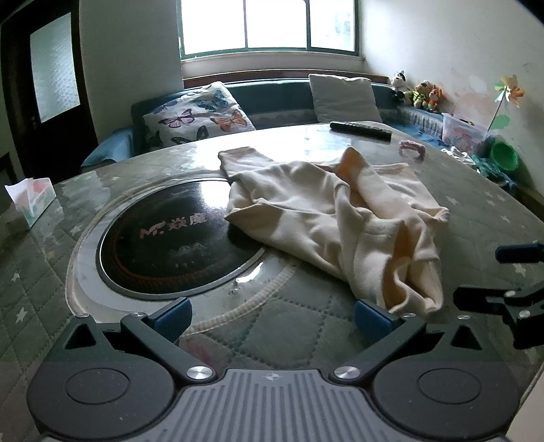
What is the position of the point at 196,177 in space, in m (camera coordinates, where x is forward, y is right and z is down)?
(0.408, -0.133, -0.104)

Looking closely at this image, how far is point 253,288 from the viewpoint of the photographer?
219 millimetres

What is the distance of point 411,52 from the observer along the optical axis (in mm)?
1691

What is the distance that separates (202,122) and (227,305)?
1.476 metres

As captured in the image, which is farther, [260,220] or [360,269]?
[260,220]

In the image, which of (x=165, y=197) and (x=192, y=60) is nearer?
(x=165, y=197)

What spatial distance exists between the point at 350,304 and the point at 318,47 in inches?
121.36

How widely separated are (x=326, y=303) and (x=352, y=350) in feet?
0.154

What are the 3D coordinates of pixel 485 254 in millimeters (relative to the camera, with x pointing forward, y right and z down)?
(231, 259, 20)

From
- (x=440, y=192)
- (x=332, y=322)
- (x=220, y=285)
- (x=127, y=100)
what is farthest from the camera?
(x=127, y=100)

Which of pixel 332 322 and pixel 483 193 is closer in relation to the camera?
pixel 332 322

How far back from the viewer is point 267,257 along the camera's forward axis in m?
0.250

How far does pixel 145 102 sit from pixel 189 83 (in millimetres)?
516

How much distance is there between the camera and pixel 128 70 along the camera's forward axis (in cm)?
135.5

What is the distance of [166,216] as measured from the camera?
32.4cm

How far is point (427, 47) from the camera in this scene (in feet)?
4.859

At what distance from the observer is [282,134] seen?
0.573m

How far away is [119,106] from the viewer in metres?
1.489

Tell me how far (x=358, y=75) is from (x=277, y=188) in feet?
9.017

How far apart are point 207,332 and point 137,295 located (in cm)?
9.1

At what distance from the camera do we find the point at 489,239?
0.824 feet

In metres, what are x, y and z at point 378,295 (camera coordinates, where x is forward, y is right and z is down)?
(0.159, 0.071, 0.039)

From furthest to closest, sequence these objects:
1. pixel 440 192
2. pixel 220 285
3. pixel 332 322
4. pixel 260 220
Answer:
pixel 440 192
pixel 260 220
pixel 220 285
pixel 332 322
